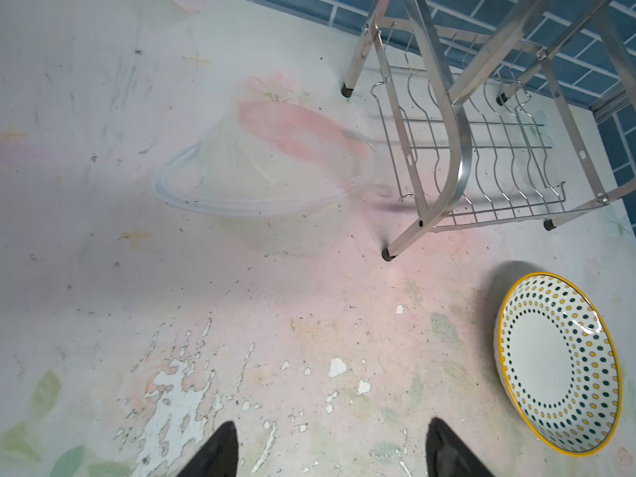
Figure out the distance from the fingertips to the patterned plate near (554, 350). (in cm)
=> 42.0
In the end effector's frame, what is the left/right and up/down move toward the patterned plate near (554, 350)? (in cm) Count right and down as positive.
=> 30.4, 18.0
